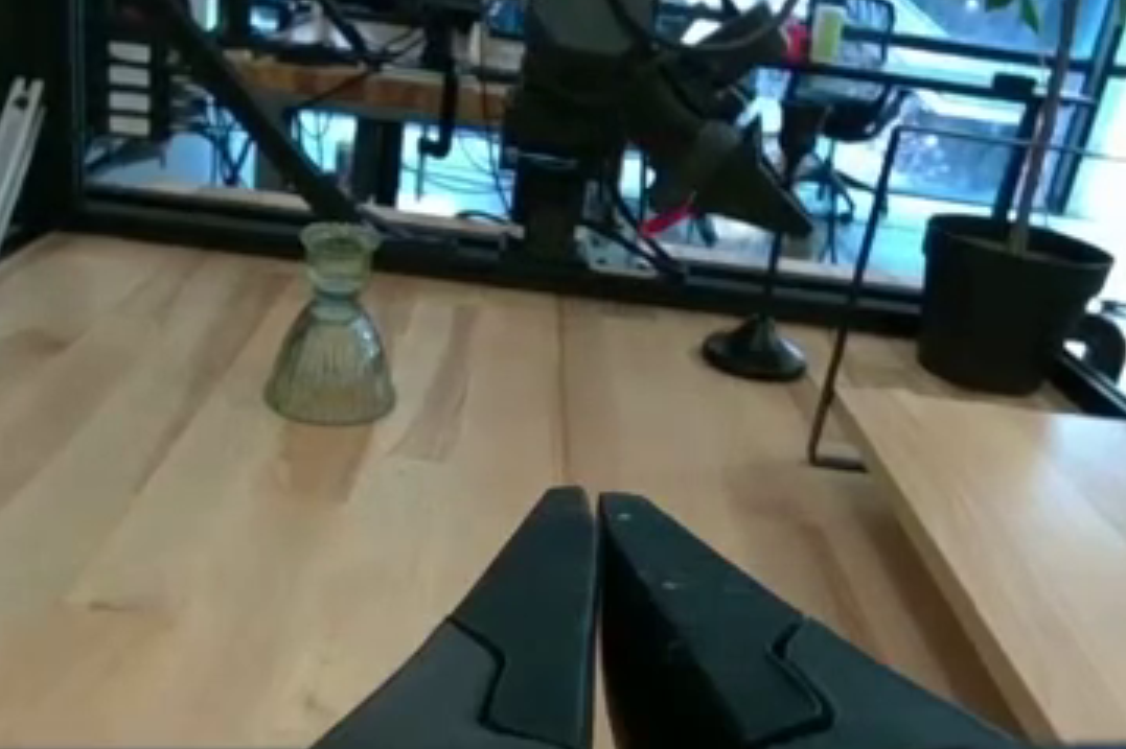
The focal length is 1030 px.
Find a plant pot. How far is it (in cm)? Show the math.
Pixel: (1002, 299)
Endpoints: (926, 291), (1076, 324)
Apparent size = √((1076 − 926)² + (324 − 291)²) = 154 px
Physical size ≈ 9.8 cm
Distance from the camera = focal length × physical size / apparent size = 1030 × 9.8 / 154 = 65.5 cm
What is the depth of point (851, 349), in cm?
74.9
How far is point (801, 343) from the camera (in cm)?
73.7
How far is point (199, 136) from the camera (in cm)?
86.4
